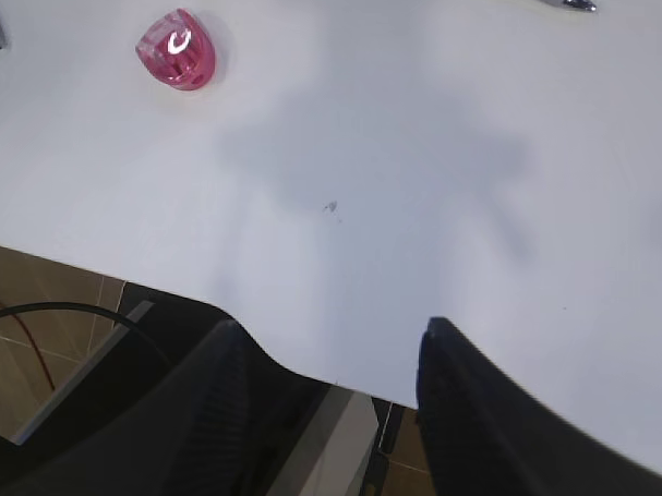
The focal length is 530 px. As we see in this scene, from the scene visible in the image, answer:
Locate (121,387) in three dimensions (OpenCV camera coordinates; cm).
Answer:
(-25.6, 17.0, 66.9)

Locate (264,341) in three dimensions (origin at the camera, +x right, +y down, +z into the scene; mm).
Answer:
(-38, 54, 312)

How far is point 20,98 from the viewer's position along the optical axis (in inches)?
13.05

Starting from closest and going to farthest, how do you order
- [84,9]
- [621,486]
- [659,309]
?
[621,486]
[659,309]
[84,9]

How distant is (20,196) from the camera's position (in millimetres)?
335

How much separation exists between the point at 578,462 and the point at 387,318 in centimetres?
23.0

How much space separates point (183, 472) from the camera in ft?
0.25

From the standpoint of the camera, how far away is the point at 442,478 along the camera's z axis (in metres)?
0.10

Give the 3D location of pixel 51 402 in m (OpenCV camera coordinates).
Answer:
(-0.333, 0.184, 0.654)

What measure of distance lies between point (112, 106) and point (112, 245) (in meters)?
0.08

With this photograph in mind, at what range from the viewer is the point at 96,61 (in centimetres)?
32.1

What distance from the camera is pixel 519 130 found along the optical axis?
279mm

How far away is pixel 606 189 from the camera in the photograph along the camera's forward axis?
0.27 m

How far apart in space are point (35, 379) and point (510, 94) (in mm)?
1250

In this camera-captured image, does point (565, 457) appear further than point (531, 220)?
No

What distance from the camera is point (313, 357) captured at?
30.8 cm

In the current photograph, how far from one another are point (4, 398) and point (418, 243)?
1269mm

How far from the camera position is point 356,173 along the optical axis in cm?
29.7

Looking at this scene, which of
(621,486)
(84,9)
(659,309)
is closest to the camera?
(621,486)

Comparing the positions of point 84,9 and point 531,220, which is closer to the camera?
point 531,220

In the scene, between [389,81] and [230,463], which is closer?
[230,463]

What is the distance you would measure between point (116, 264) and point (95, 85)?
109mm

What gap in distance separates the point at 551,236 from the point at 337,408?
1.975ft
